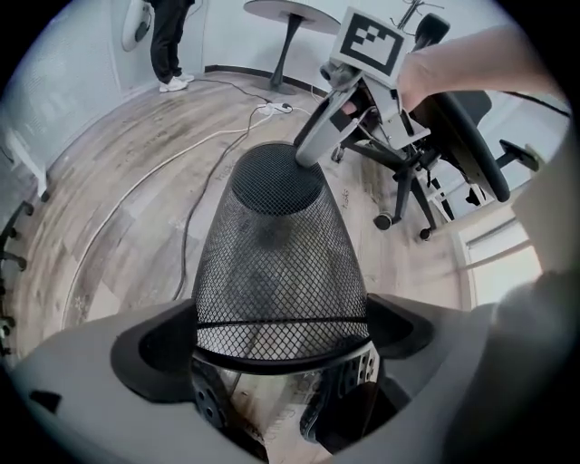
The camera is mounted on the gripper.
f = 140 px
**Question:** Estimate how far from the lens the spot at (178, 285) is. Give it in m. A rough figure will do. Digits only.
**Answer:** 0.23

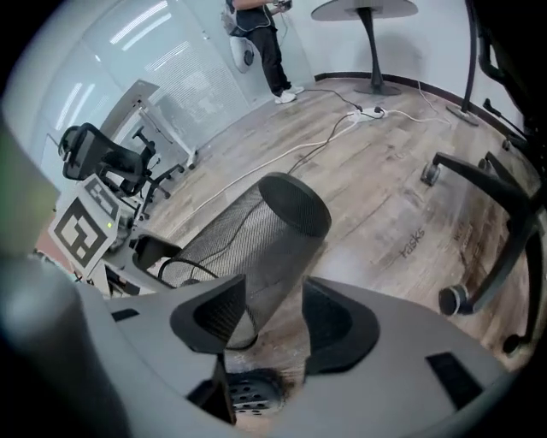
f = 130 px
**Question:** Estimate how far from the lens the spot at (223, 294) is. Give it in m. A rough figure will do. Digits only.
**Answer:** 0.07

